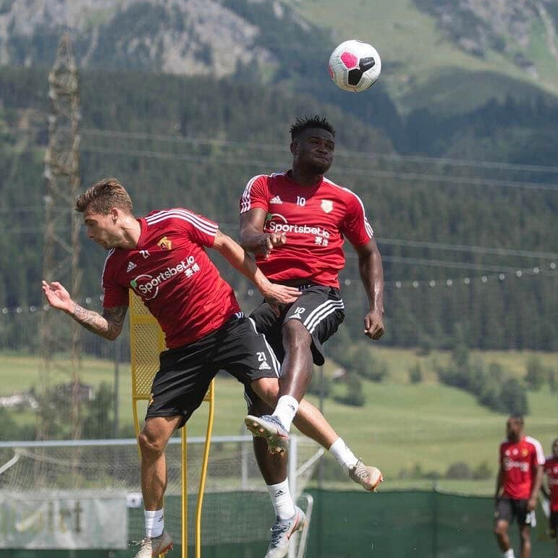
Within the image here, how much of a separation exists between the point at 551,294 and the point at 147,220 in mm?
17182

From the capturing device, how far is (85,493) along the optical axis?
71.7ft

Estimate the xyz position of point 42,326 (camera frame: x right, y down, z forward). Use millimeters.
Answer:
(-4920, 993, 28335)

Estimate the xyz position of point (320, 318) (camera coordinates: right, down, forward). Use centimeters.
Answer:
(25, 24, 828)

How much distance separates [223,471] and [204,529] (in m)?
2.22

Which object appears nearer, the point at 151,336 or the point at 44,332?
the point at 151,336

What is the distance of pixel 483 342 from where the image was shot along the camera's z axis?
1114 inches

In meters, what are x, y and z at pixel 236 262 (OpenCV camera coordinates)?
(-0.24, -0.09, 7.80)

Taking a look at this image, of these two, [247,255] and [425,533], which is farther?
[425,533]

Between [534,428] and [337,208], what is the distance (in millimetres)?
19838

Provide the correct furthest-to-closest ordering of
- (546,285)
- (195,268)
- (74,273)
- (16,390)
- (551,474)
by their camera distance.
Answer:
(74,273) → (16,390) → (546,285) → (551,474) → (195,268)

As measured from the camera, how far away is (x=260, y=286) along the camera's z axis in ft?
26.0

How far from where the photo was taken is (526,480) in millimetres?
17995

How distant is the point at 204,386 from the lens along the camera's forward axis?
8.05 m

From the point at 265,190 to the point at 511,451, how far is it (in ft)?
34.6

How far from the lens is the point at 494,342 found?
90.5ft

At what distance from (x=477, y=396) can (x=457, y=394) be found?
1.23 metres

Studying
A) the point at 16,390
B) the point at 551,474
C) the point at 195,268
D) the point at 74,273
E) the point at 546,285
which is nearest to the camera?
the point at 195,268

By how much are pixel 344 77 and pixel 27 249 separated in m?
64.0

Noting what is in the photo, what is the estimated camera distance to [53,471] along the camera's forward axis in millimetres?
22586

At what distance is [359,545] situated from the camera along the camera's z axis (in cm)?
2053

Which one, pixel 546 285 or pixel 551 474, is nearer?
pixel 551 474

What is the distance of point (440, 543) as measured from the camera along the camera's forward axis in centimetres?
2026
